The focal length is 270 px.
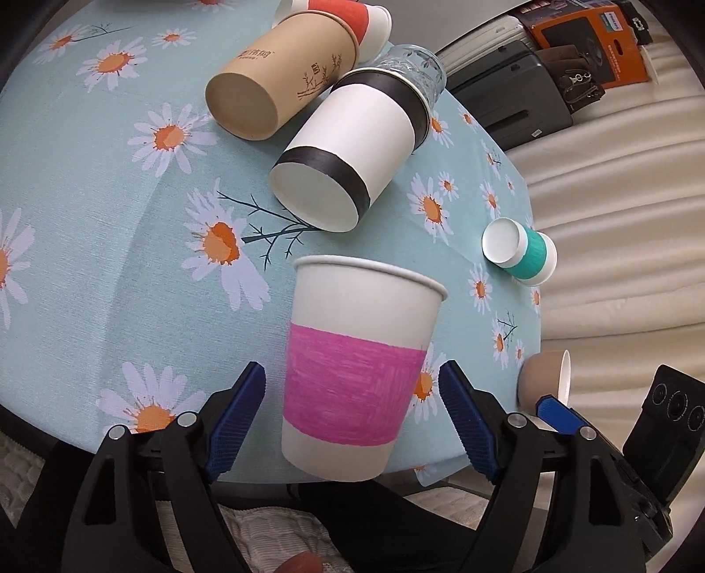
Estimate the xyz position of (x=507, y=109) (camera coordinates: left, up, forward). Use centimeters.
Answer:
(-62.6, 75.4, 78.4)

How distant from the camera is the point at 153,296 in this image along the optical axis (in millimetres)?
104

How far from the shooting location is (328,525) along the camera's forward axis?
1.053ft

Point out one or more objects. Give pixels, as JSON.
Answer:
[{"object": "pink band", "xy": [352, 375]}, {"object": "daisy tablecloth", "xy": [110, 220]}]

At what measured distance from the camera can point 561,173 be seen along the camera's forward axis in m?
0.79

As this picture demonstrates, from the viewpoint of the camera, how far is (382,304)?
9.2 cm

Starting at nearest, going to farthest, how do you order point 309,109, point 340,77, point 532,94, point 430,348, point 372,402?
point 372,402, point 340,77, point 309,109, point 430,348, point 532,94

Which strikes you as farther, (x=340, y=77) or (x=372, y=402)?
(x=340, y=77)

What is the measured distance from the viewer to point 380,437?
9.8 centimetres

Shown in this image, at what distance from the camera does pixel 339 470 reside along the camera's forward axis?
0.311ft

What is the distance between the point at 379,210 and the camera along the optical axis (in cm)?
19.7

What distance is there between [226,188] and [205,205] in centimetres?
1.6

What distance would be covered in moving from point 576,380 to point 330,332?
0.94 m

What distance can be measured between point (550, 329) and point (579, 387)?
22.9cm

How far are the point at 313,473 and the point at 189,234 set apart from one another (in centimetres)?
12.7

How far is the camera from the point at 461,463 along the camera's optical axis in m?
0.40

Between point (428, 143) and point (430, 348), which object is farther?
point (428, 143)

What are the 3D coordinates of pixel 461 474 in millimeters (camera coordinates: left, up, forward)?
(-395, -659, 785)
